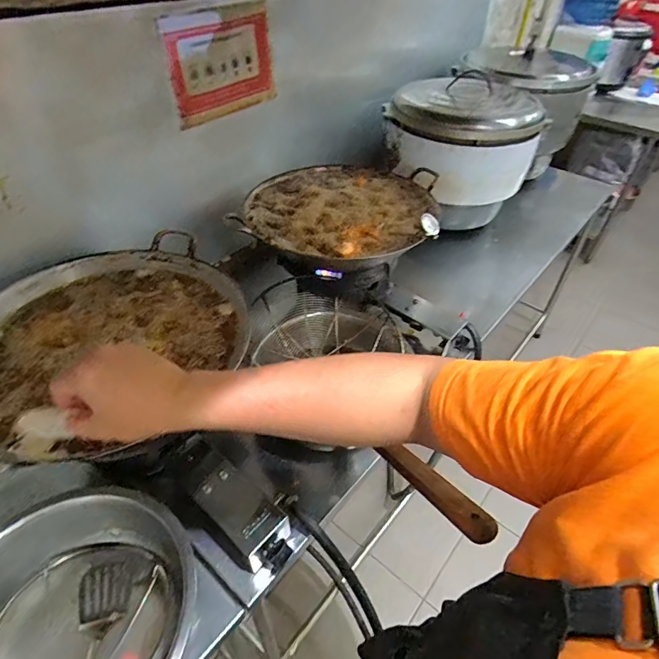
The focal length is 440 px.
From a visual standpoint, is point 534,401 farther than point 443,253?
No

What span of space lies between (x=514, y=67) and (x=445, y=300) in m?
0.85

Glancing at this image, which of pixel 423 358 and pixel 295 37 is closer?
pixel 423 358

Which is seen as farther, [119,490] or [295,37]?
[295,37]

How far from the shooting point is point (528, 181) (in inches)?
68.16

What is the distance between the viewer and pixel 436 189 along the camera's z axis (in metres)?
1.41

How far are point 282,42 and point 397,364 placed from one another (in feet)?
4.04

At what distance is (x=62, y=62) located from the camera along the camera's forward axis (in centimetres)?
80.0

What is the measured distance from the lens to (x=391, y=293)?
1.15 m

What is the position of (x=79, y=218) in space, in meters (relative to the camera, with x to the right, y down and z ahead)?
(-0.515, -0.229, 0.910)

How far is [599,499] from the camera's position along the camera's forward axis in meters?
0.26

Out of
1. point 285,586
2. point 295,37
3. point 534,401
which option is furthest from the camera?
point 285,586

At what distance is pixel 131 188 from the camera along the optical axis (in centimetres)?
97.8

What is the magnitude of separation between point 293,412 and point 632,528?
292mm

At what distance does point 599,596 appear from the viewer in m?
0.23

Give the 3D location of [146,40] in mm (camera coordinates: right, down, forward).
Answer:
(-360, -567, 866)

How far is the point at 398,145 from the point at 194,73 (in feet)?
2.05

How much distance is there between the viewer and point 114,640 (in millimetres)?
628

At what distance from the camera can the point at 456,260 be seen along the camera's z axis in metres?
1.39

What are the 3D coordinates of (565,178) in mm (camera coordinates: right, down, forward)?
(903, -577, 1689)

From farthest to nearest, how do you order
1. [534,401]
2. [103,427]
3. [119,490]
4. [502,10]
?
[502,10]
[119,490]
[103,427]
[534,401]

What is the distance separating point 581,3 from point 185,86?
207.7 centimetres

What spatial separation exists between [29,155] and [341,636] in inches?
58.79
